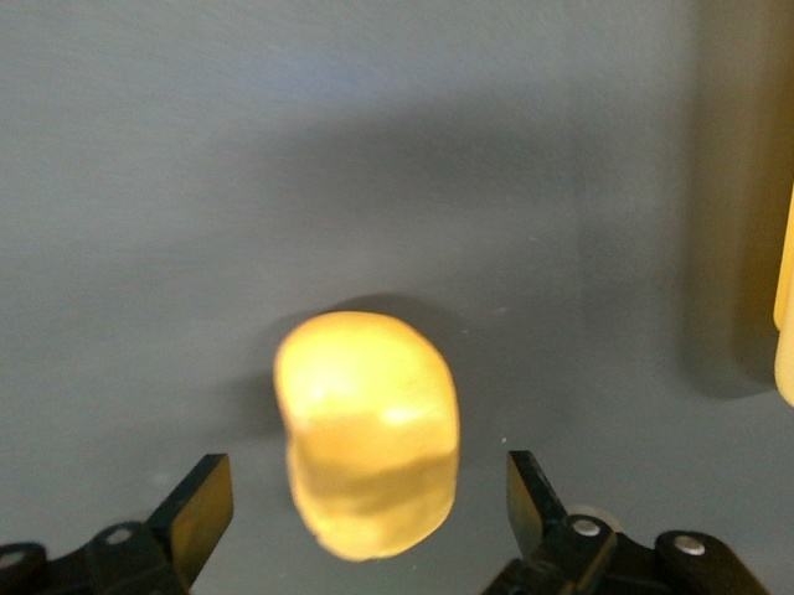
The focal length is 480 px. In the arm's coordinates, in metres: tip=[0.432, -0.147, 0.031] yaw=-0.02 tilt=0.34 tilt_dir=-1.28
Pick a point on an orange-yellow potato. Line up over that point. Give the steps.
Orange-yellow potato: at (366, 434)
Going straight down, the gripper lands at: (370, 484)
Gap right in the picture ≈ -0.001 m
Gap up in the picture ≈ 0.028 m
Picture right, in the arm's axes = (cos(yaw), sin(yaw)) = (cos(-0.02), sin(-0.02)) = (1.000, -0.020)
Picture up, in the arm's axes = (-sin(yaw), cos(yaw)) = (0.020, 1.000)
Move = gap right × picture right + gap up × picture up = -0.001 × (1.000, -0.020) + 0.028 × (0.020, 1.000) = (0.000, 0.028) m
New position = tip + move = (0.432, -0.147) + (0.000, 0.028) = (0.432, -0.119) m
Distance to move = √(0.000² + 0.028²) = 0.028 m
Lined up before the move (within 0.02 m)? 0.028 ≥ 0.02, so no
